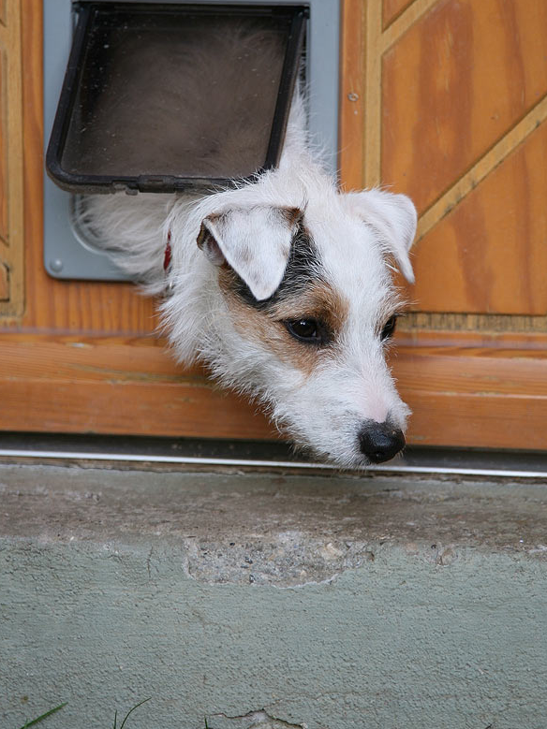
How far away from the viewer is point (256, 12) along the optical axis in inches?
109

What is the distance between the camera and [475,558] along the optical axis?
228 cm

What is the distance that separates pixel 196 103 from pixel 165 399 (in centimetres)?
100

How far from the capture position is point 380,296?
2361 millimetres

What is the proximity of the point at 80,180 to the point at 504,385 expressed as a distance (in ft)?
5.09

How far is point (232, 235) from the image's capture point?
231cm

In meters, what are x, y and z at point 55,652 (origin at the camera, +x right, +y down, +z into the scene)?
(-0.60, 0.80, 2.32)

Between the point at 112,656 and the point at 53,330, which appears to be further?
the point at 53,330

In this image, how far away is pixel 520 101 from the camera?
9.05 feet

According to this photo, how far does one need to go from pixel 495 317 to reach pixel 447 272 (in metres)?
0.23

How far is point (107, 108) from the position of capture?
8.97 feet

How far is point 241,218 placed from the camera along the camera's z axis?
2.33m

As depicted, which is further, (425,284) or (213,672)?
(425,284)

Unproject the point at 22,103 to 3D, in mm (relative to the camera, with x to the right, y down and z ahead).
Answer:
(-866, -900, 2885)

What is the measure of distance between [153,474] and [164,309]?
0.59m

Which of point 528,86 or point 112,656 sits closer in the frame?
point 112,656

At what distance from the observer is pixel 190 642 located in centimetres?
231

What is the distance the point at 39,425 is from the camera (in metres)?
2.96

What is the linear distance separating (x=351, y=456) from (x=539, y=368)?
946 millimetres

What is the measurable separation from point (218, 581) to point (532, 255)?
152 centimetres

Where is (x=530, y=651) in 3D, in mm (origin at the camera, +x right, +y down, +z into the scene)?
(697, 779, 2247)
